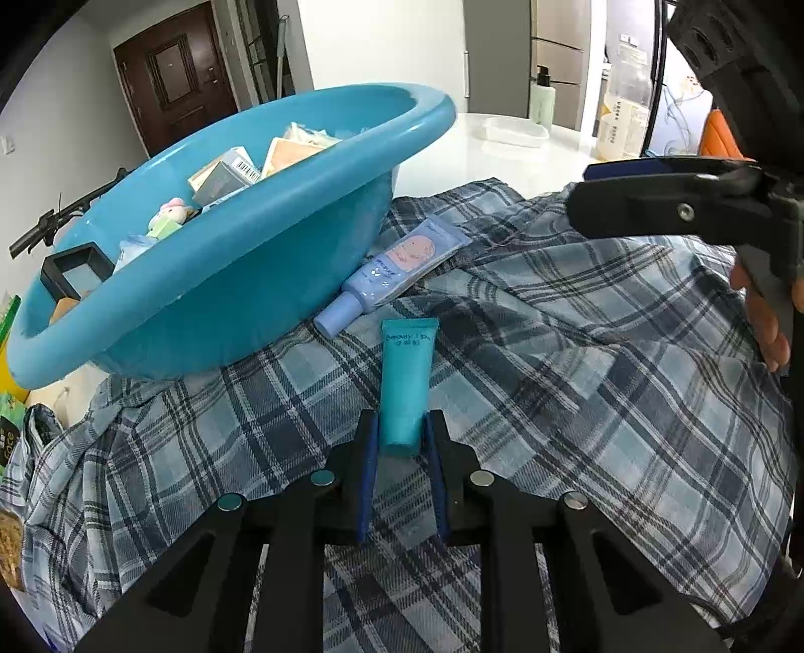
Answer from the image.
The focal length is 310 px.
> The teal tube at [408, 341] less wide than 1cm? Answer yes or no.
No
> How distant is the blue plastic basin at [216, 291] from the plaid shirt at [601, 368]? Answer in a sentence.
The vector from the plaid shirt at [601, 368] to the blue plastic basin at [216, 291] has a length of 16.0cm.
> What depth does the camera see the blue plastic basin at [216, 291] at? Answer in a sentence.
In camera coordinates, the blue plastic basin at [216, 291] has a depth of 9.1cm.
